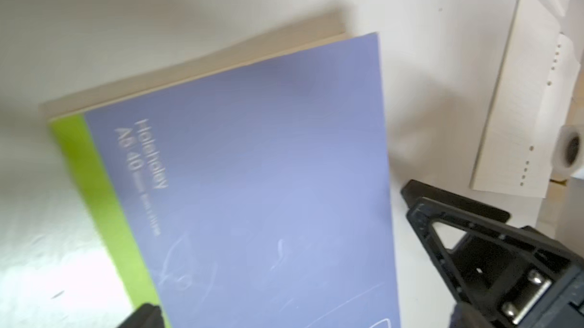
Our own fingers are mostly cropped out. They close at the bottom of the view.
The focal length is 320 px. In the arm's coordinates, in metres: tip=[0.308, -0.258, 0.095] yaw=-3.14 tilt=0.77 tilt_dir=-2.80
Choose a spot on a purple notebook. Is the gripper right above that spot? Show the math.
Purple notebook: at (229, 171)
Where the gripper would land: (195, 222)
Error right in the picture ≈ 0.018 m
Error up in the picture ≈ 0.020 m
Picture right, in the arm's axes = (cos(yaw), sin(yaw)) = (cos(-3.14), sin(-3.14)) = (-1.000, -0.002)
Picture up, in the arm's axes = (-sin(yaw), cos(yaw)) = (0.002, -1.000)
Move = error right × picture right + error up × picture up = 0.018 × (-1.000, -0.002) + 0.020 × (0.002, -1.000) = (-0.018, -0.020) m
Goal = tip + move = (0.308, -0.258) + (-0.018, -0.020) = (0.290, -0.278) m
Distance to move = √((-0.018)² + (-0.020)²) = 0.027 m
Lined up (within 0.02 m)? 0.027 ≥ 0.02, so no
